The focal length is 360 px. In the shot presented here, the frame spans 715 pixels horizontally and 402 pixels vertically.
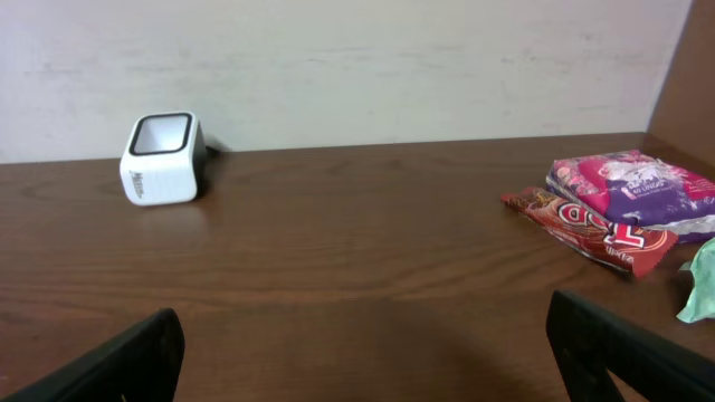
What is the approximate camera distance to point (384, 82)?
564 mm

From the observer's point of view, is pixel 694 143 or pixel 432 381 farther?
pixel 694 143

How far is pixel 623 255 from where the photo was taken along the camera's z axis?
0.310 metres

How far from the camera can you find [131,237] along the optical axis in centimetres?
41.4

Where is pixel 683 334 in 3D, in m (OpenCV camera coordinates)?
(0.258, 0.106, 0.281)

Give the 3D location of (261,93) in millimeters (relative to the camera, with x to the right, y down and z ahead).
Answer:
(-143, -165, 563)

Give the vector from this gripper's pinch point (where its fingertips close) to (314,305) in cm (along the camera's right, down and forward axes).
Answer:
(-3.5, 5.9, 22.6)

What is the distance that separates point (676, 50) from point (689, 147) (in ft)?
0.506

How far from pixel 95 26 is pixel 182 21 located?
0.122 m

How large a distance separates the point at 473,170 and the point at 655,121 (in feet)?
1.173

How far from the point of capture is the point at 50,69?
0.531 meters

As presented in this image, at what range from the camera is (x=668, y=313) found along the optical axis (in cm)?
30.0

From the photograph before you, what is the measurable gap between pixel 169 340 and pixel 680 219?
438 millimetres

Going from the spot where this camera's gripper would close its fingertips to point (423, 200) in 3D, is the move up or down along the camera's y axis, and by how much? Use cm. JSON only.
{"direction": "up", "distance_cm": 3.4}

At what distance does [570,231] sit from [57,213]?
61.2cm

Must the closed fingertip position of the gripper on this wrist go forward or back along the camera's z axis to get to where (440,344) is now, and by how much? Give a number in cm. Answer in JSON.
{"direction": "forward", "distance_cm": 18.7}

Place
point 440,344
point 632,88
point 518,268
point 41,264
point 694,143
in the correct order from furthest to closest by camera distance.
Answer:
point 632,88, point 694,143, point 41,264, point 518,268, point 440,344

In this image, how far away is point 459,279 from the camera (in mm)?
342

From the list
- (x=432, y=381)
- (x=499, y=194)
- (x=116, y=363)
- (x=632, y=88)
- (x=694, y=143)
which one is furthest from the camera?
(x=632, y=88)

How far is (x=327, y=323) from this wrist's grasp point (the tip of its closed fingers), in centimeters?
22.0

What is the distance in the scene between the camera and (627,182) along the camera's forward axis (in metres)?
0.365

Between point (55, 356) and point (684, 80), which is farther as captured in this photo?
point (684, 80)

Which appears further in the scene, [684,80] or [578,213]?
[684,80]

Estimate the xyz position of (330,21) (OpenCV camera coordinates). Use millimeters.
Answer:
(-34, -255, 517)

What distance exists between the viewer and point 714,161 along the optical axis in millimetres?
521

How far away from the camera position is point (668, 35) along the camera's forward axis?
0.552 meters

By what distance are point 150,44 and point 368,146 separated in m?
0.359
